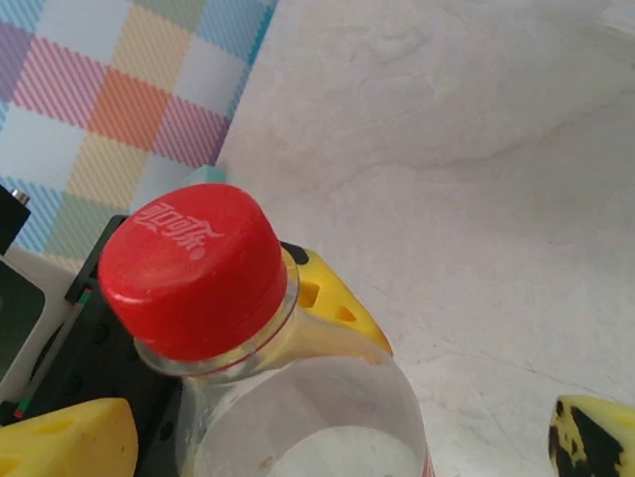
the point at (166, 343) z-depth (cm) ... 8.4
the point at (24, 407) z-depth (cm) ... 14.2
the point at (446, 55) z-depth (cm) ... 42.6
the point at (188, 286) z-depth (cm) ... 7.8
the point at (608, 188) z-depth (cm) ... 29.7
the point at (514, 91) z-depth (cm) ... 36.4
